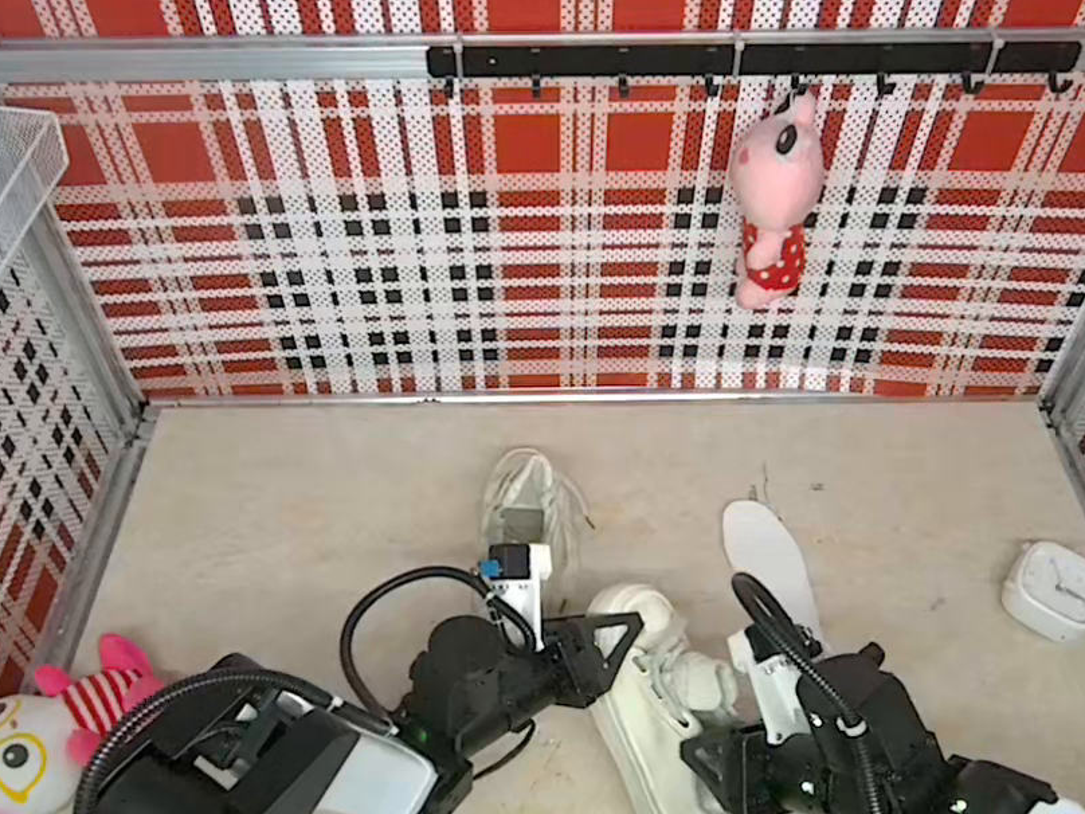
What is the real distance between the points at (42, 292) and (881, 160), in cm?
92.3
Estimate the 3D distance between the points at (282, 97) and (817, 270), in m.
0.618
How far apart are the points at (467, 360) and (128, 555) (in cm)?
46.9
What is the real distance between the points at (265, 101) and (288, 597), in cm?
50.7
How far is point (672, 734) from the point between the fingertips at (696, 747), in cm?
2.5
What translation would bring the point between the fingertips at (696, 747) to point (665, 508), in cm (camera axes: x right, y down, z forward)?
1.0, -19.7, 32.0
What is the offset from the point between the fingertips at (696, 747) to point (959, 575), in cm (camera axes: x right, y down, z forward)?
31.9, -12.5, 24.0
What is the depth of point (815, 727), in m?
0.644
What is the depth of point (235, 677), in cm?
55.3
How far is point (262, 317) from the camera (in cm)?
119.4
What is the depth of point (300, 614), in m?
1.049
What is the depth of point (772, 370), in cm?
126.7
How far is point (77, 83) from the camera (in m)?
0.953
